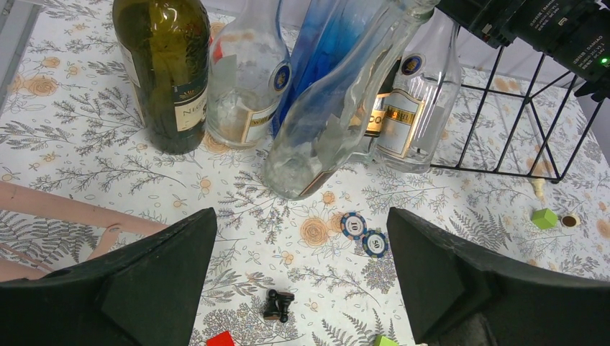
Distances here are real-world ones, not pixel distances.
The segment joining the spot at (377, 272) and the spot at (328, 138) has a length of 0.23m.
The vector from the spot at (375, 254) to the spot at (290, 205) has a length of 0.14m.
In this image, the spot at (375, 254) is behind the spot at (328, 138) by roughly 0.14m.
The Euclidean distance from the spot at (542, 220) to the spot at (173, 105) measures 0.62m.
Between the spot at (377, 272) and the spot at (173, 105), the one more in the foreground is the spot at (173, 105).
Of the spot at (542, 220) and the spot at (290, 205), the more remote from the camera is the spot at (542, 220).
From the viewpoint of this photo, the spot at (381, 196) is 0.48m away.
